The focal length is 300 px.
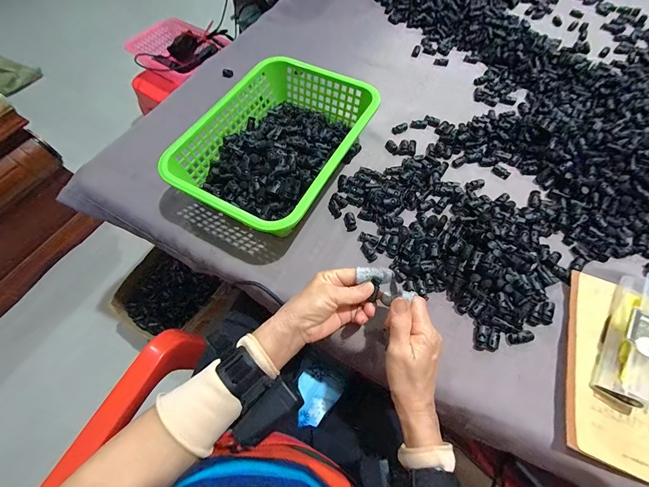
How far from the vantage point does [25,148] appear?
2.611 feet

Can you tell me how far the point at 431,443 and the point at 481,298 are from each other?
0.181 metres

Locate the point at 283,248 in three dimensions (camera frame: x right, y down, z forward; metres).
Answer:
(-0.059, 0.007, 0.439)

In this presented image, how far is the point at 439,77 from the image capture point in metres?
0.596

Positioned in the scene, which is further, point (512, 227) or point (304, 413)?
point (304, 413)

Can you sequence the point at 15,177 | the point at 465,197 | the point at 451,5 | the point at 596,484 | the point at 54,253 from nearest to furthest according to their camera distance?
the point at 596,484 < the point at 465,197 < the point at 451,5 < the point at 15,177 < the point at 54,253

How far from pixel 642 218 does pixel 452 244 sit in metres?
0.281

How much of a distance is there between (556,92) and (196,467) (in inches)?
30.91

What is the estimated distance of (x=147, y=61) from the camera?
103.5 centimetres

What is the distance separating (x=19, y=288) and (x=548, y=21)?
1.599 meters

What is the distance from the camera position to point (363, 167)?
49.2 cm

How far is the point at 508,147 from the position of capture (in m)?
0.499

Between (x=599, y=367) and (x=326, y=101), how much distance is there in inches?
20.68

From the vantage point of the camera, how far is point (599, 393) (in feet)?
1.096

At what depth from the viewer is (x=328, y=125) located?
509mm

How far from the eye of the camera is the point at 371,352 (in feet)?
1.266

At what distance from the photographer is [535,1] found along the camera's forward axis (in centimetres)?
71.0

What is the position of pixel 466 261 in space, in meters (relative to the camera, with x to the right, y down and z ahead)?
(0.186, 0.024, 0.397)

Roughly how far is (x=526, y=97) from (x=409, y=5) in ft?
1.167

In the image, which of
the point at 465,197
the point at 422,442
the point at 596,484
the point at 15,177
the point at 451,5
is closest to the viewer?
the point at 422,442

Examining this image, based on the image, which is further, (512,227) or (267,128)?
(267,128)

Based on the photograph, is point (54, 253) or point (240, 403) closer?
point (240, 403)

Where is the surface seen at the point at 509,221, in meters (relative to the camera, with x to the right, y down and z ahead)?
(0.262, -0.031, 0.429)
